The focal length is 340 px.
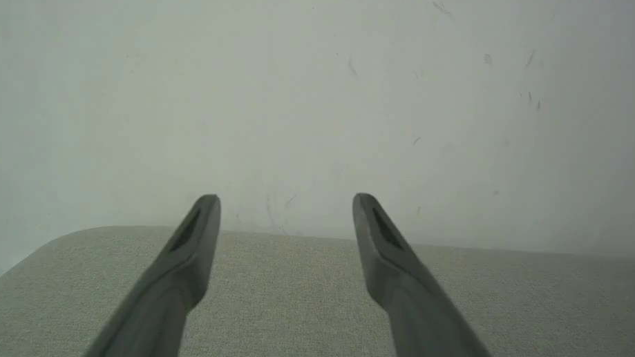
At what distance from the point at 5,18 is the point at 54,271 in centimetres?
41.4

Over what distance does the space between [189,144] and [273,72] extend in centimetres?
18.7

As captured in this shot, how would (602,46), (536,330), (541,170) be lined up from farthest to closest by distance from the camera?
(541,170)
(602,46)
(536,330)

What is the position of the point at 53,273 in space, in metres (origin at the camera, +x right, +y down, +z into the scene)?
(-0.298, 0.108, 0.373)

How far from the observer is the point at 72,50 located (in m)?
0.497

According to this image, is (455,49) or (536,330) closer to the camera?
(536,330)

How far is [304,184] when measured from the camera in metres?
0.591

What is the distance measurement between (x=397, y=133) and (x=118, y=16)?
46.7 centimetres

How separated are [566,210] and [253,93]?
1.876 ft

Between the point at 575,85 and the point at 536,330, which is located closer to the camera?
the point at 536,330

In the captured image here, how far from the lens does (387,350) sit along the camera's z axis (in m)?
0.296

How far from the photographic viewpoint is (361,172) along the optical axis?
58.3 cm

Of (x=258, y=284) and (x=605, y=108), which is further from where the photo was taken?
(x=605, y=108)

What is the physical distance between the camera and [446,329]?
6.6cm

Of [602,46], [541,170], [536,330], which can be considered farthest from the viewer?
[541,170]

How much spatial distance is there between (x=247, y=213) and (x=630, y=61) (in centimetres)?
65.3

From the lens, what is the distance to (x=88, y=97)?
0.526 metres

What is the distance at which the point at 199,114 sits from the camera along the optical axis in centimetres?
54.1

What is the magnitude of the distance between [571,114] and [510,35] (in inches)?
6.51

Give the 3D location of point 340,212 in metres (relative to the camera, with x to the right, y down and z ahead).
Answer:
(0.040, 0.059, 0.612)

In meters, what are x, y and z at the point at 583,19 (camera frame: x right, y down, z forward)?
(0.387, -0.231, 0.489)

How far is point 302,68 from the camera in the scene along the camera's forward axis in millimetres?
514

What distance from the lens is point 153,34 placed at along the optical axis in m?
0.490
